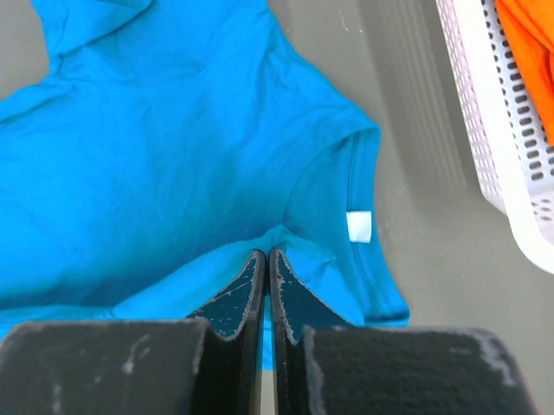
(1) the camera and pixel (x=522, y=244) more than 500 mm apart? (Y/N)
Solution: N
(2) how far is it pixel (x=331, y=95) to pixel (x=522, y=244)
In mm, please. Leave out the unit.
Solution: 173
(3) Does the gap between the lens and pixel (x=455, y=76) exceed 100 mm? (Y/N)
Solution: Y
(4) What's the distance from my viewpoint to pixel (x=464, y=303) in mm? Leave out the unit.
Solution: 301
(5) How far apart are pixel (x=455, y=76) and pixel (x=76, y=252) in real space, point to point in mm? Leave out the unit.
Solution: 364
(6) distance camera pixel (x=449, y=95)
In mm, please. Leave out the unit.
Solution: 291
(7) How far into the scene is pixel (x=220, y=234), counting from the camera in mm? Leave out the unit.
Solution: 301
